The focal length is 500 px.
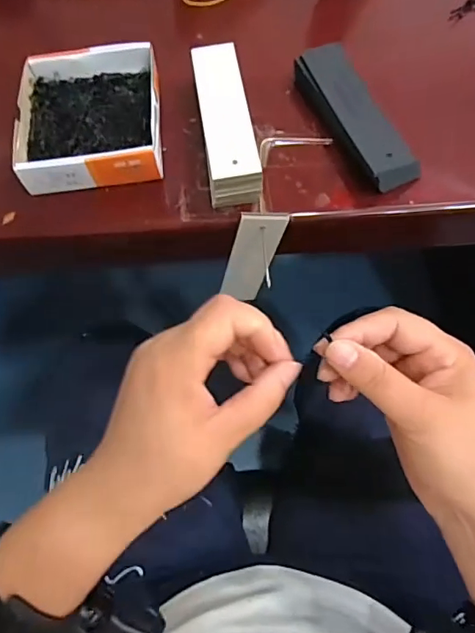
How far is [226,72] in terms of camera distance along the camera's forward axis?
351 mm

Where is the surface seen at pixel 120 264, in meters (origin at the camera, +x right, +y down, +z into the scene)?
(-0.272, -0.122, 1.144)

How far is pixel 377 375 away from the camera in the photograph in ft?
0.835

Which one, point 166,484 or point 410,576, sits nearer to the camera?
point 166,484

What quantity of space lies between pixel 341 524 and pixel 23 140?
0.447 meters

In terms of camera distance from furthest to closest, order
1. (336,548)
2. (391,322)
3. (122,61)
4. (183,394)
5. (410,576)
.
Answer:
1. (336,548)
2. (410,576)
3. (122,61)
4. (391,322)
5. (183,394)

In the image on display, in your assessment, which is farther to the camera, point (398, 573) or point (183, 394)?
point (398, 573)

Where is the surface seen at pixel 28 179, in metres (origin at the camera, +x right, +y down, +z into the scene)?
(-0.145, -0.095, 0.336)

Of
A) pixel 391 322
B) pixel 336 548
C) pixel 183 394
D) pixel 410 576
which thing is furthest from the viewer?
pixel 336 548

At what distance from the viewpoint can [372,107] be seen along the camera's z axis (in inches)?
13.49

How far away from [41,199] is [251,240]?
0.154m

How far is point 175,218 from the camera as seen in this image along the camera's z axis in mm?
338

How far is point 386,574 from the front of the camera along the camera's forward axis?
0.477 metres

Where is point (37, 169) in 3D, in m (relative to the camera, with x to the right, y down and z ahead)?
(-0.136, -0.101, 0.329)

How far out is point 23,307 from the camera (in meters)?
1.229

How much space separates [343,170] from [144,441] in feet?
0.761

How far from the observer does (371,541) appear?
0.487 meters

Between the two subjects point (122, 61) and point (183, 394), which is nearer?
point (183, 394)

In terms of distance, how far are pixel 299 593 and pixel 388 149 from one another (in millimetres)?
310

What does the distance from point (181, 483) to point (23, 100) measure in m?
0.297

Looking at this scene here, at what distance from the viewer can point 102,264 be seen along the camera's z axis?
114.0cm

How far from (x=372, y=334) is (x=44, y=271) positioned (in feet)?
3.791

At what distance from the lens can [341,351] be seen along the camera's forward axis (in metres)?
0.259
